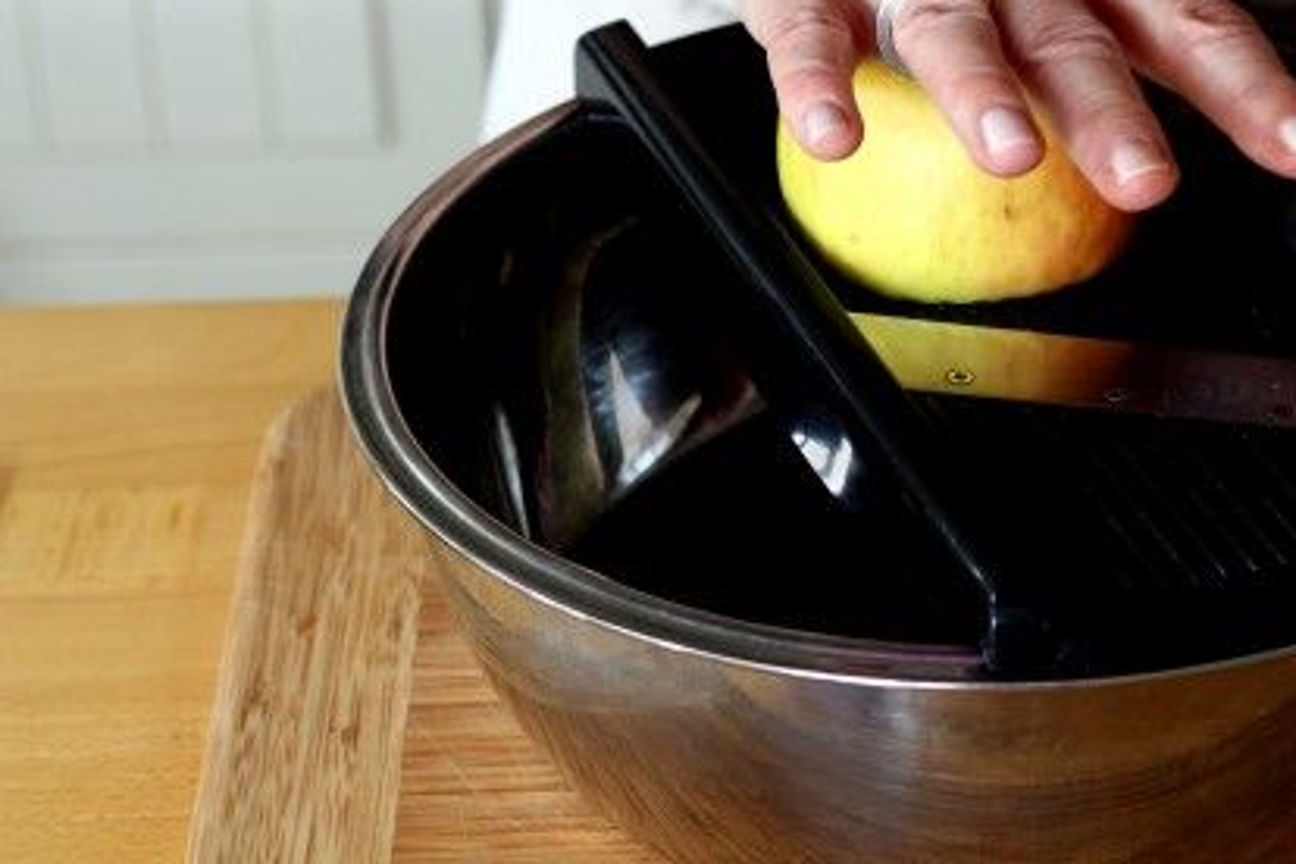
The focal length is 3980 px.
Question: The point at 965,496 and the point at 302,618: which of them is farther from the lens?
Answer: point at 302,618

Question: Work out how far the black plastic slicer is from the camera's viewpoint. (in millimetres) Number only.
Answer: 838

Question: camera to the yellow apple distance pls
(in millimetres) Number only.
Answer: 849

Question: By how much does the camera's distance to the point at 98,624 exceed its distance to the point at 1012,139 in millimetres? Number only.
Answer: 168

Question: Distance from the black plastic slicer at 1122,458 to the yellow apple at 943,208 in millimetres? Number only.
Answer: 66

